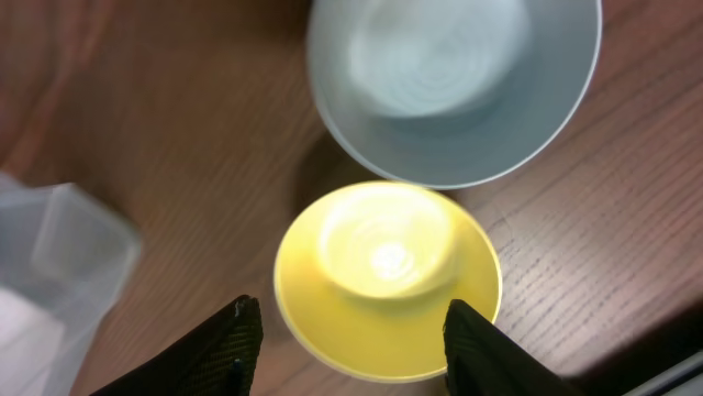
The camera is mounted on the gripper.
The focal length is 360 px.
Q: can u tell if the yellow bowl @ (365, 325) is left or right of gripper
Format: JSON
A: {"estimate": "right"}
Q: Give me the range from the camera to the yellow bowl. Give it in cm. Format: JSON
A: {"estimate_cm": 23.0}
